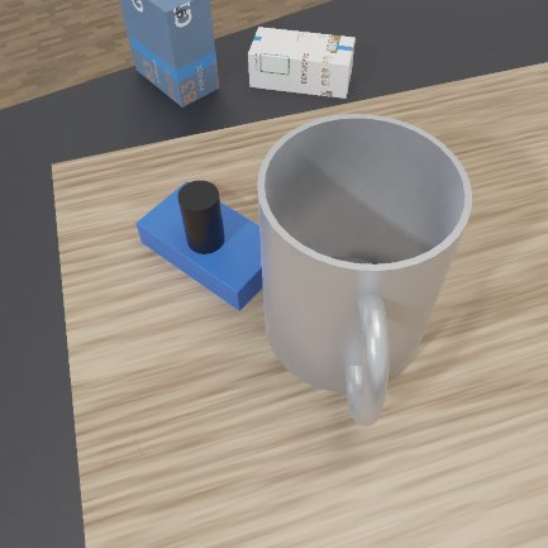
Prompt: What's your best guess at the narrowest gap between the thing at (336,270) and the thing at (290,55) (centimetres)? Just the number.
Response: 15.6

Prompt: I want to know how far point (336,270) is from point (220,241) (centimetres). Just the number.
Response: 13.0

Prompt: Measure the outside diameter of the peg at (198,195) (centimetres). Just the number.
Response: 2.3

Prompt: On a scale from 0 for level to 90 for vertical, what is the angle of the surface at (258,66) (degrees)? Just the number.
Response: 90

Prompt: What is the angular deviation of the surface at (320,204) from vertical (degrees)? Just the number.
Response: 0

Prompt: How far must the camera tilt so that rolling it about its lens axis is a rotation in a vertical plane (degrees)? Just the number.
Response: 55

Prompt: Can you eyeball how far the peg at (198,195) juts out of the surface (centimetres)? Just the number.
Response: 3.9

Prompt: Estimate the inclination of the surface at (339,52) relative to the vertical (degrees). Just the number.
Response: 90

